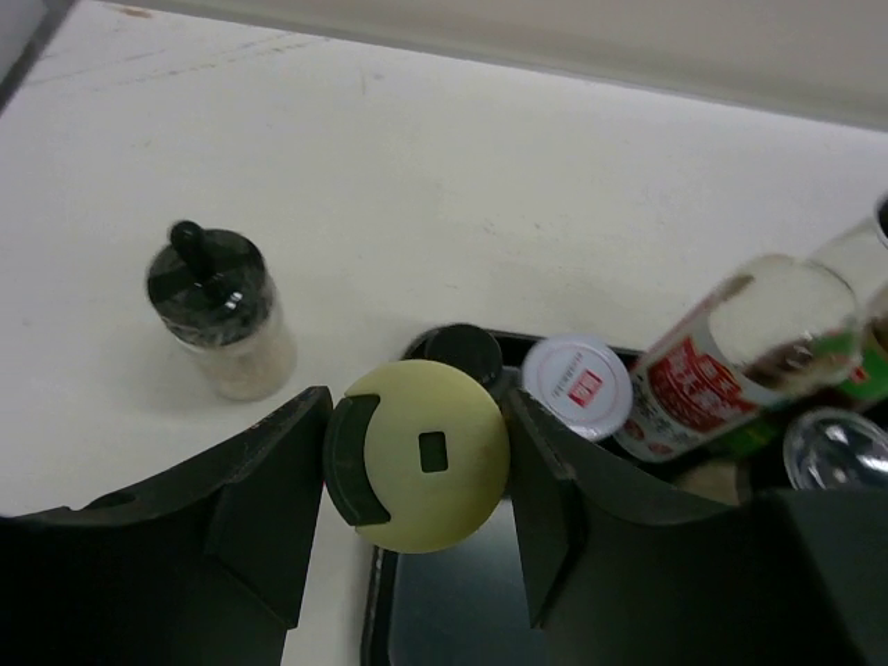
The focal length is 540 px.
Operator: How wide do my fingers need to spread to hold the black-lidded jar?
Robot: Looks like 58 mm.
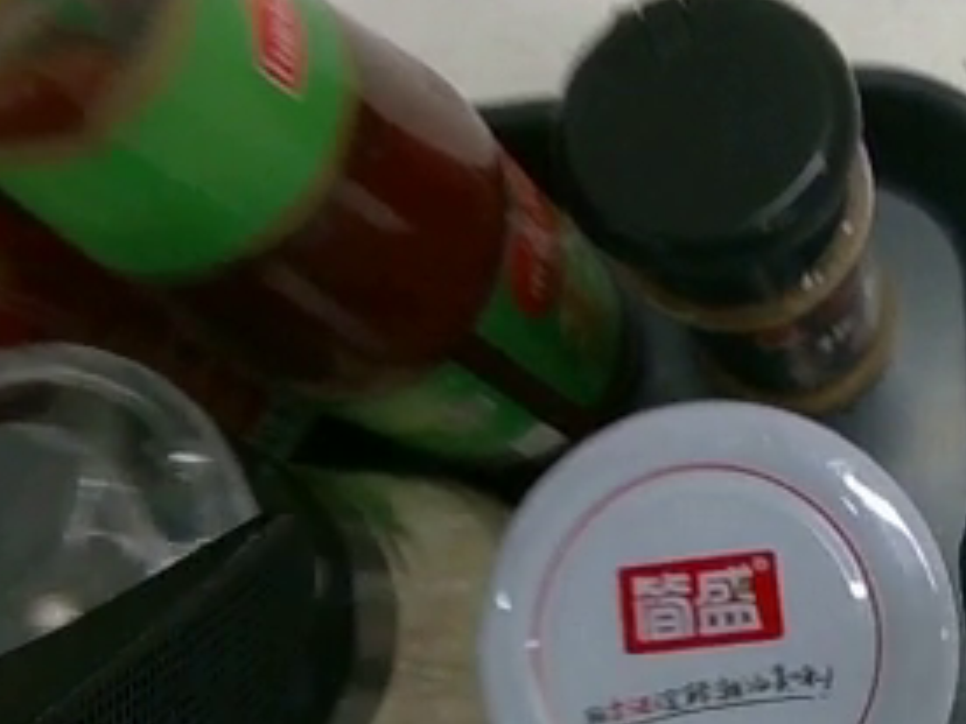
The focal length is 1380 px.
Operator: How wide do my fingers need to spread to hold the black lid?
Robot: Looks like 40 mm.
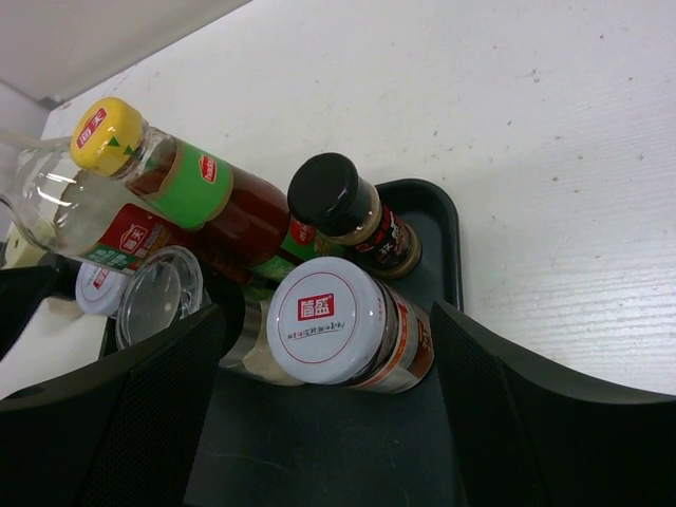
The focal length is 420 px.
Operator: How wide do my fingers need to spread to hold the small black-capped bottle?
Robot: Looks like 35 mm.
